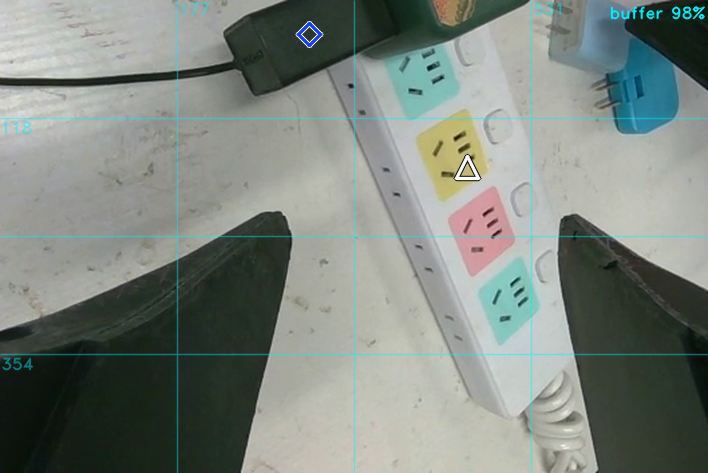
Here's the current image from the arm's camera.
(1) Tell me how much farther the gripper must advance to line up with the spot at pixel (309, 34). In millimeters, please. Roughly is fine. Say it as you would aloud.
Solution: seventy millimetres
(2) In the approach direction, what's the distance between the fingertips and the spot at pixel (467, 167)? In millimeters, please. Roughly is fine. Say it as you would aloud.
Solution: ninety-three millimetres
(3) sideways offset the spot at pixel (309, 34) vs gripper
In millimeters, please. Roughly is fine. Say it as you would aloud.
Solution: thirty-nine millimetres to the left
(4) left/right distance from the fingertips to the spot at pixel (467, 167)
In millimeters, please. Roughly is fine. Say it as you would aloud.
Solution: seventeen millimetres to the right
